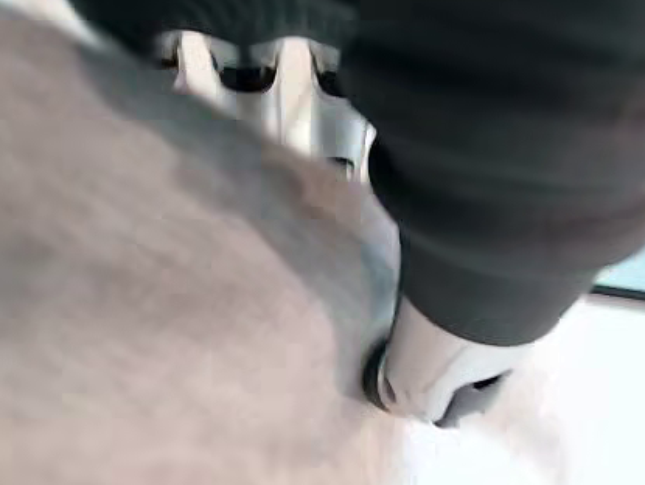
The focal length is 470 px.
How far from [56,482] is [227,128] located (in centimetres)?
7.2

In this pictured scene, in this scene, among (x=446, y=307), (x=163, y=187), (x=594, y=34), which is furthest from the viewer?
(x=163, y=187)

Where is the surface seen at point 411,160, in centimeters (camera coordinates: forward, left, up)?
(5.3, -1.0, 0.9)

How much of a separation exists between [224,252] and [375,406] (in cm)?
4.5

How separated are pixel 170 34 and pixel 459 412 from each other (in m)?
0.102

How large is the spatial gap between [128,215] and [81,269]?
13mm

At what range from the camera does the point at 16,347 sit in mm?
68

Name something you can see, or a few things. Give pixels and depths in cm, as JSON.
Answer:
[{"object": "cushion", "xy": [48, 389], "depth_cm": 6.8}]

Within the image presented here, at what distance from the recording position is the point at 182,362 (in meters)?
0.081

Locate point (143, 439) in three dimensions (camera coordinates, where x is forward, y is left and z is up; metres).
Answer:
(0.073, 0.029, -0.032)

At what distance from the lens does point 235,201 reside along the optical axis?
0.098 m

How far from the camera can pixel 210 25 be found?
93 mm

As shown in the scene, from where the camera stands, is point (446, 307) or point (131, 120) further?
point (131, 120)

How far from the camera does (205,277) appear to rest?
90 mm

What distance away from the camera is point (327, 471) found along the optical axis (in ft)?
0.307

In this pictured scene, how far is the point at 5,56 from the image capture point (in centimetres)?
8.4

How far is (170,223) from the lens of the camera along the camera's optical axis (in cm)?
9.0

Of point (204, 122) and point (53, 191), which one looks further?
point (204, 122)
